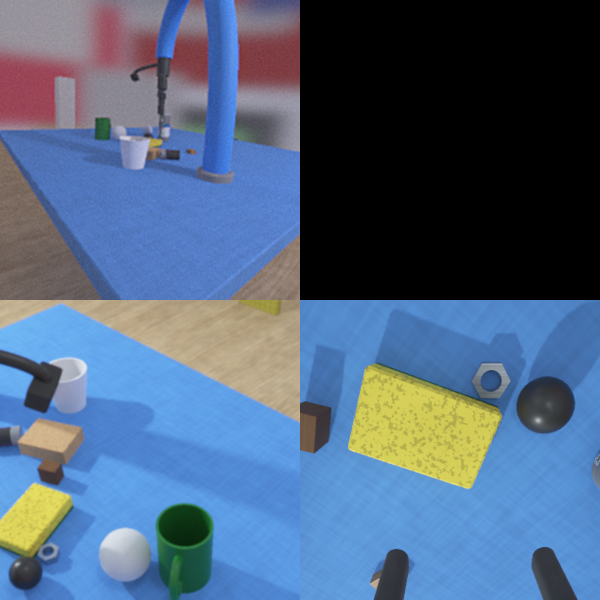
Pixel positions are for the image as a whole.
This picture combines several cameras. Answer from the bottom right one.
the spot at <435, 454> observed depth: 24.9 cm
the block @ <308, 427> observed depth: 24.1 cm
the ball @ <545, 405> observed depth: 21.6 cm
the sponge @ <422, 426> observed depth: 24.1 cm
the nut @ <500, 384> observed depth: 24.0 cm
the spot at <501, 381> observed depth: 23.9 cm
